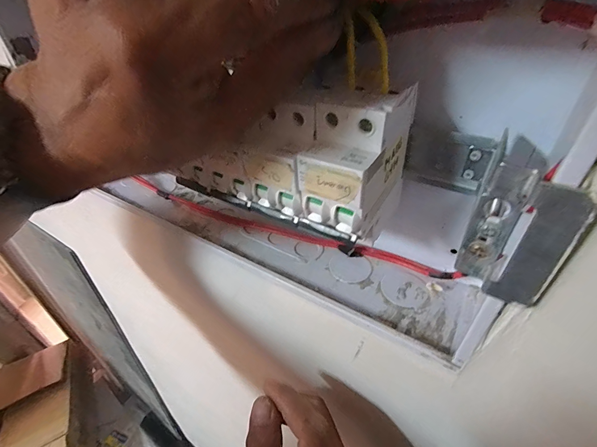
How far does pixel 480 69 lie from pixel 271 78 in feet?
0.358

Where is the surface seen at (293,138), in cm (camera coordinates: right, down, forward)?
(-0.3, -4.7, 16.9)

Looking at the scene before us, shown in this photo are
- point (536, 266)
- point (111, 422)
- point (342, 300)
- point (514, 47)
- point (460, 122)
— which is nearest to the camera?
point (536, 266)

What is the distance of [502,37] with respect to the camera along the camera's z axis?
148mm

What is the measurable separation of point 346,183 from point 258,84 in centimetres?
6.0

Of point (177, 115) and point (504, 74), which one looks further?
point (504, 74)

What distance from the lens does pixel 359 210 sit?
151mm

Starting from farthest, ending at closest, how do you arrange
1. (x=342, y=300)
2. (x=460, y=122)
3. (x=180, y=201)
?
(x=180, y=201)
(x=342, y=300)
(x=460, y=122)

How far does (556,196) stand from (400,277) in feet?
0.460

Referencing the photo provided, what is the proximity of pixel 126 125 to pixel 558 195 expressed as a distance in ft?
0.517

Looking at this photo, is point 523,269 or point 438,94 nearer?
point 523,269

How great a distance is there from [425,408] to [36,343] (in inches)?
57.88

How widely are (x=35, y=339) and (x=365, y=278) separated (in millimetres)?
1461

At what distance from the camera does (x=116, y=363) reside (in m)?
1.116

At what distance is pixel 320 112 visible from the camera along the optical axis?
0.155m

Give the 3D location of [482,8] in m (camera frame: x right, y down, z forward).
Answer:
(0.087, -0.101, 0.145)

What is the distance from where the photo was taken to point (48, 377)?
3.309ft

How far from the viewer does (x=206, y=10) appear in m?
0.096

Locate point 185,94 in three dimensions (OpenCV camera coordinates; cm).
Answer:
(-4.3, -4.9, 11.7)

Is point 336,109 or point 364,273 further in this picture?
point 364,273

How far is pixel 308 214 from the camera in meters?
0.176

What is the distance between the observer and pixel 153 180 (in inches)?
14.10

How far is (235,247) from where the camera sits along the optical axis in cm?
26.6
